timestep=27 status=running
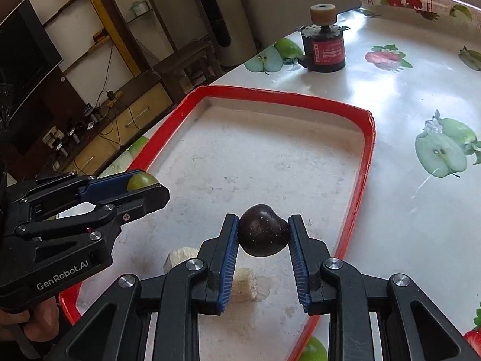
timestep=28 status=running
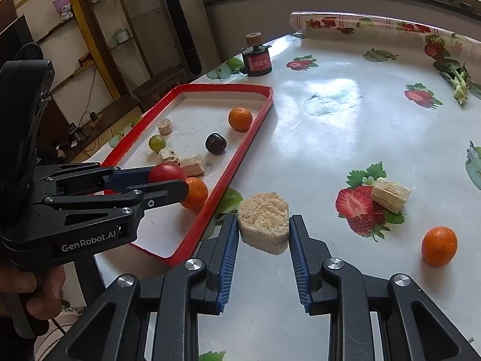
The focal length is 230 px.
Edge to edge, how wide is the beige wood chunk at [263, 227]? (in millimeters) 26 millimeters
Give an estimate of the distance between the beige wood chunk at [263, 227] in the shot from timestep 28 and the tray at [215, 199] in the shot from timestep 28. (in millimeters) 128 millimeters
